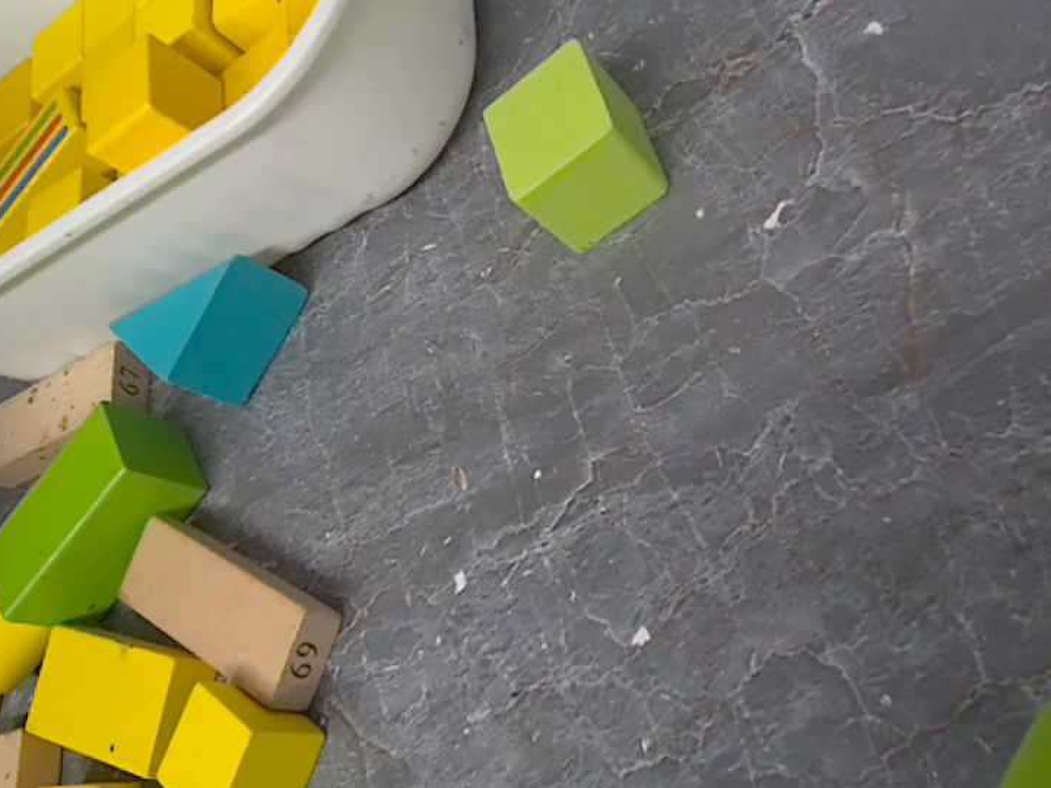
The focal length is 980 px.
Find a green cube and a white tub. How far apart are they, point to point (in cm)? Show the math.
Green cube: at (580, 168), depth ≈ 23.0 cm
White tub: at (346, 120), depth ≈ 25.7 cm
Gap in the image plane ≈ 6.4 cm
Depth gap = 25.7 - 23.0 = 2.7 cm
Total distance = sqrt(gap in the image plane^2 + depth gap^2) = sqrt(6.4^2 + 2.7^2) = 6.9 cm
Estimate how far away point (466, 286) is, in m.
0.27
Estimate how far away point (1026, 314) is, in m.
0.20
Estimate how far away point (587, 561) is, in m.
0.23
